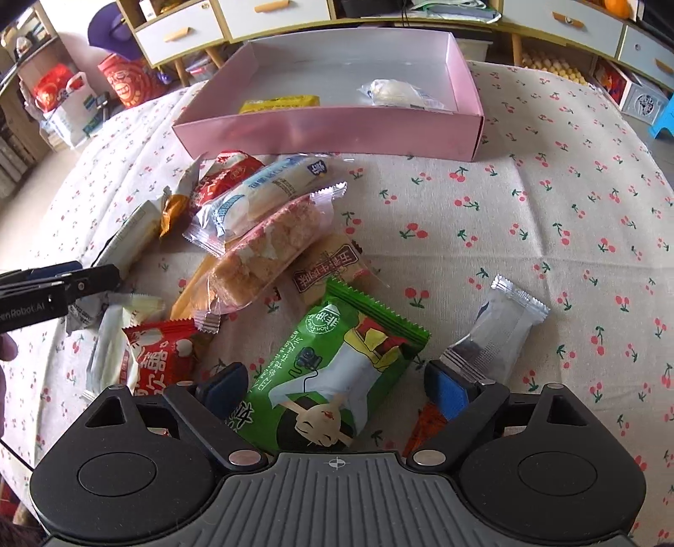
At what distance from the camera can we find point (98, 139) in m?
0.35

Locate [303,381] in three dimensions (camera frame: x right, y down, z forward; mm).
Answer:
(-13, 34, 115)

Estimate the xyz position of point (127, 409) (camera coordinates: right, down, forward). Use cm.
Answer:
(-5.8, 3.2, 6.7)

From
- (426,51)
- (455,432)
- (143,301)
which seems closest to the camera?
(455,432)

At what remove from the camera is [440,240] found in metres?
0.18

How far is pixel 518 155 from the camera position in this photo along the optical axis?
0.685 ft

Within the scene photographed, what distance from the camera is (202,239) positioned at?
173mm

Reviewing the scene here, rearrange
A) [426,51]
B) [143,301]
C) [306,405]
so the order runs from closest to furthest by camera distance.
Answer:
1. [306,405]
2. [143,301]
3. [426,51]

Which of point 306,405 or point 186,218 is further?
point 186,218

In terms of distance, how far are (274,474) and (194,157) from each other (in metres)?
0.28

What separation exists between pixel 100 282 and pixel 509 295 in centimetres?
24.9

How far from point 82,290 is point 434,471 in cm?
20.4

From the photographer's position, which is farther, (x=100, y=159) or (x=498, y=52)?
(x=498, y=52)

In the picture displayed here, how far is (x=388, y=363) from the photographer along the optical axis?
0.12 metres

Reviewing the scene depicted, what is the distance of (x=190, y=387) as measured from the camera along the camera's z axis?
8.8 centimetres

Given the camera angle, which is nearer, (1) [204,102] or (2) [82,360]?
(2) [82,360]

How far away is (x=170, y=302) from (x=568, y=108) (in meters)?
0.42

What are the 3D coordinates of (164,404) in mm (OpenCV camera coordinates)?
(-50, 33, 76)

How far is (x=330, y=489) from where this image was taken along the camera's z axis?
0.158 ft

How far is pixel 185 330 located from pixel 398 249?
0.13 metres

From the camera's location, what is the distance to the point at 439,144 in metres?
0.20

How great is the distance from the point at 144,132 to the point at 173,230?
232mm

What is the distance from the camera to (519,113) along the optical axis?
23.4 centimetres
